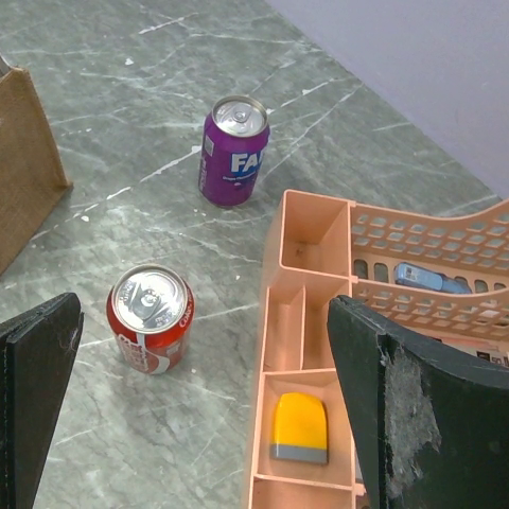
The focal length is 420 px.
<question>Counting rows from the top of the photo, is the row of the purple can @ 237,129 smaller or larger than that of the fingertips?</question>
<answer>Smaller.</answer>
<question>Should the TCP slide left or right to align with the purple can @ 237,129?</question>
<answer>Right.</answer>
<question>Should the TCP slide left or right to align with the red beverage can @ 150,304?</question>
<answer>Left.</answer>
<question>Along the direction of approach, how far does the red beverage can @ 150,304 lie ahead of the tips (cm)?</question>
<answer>7.8 cm.</answer>
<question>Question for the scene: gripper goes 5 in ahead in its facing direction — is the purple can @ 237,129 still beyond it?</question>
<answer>Yep.</answer>
